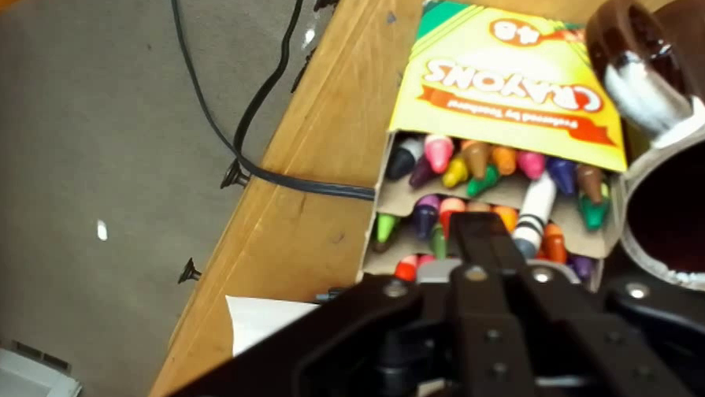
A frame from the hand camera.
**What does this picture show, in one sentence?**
A dark gripper is positioned over an open box of colourful crayons on a wooden surface.

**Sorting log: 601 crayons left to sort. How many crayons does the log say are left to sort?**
There are 601 crayons left to sort.

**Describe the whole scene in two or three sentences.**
An open yellow and green crayon box filled with many colours sits on a wooden surface, with a black gripper reaching in from the bottom. A shiny brown object and a round container with a dark inside are at the right. Black cables run over the edge of the surface, and a grey floor with a few small objects is visible at the left.

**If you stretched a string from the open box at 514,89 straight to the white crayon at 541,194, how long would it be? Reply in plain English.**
approx 4 centimeters

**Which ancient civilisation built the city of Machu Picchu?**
The Inca

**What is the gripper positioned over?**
An open box of crayons

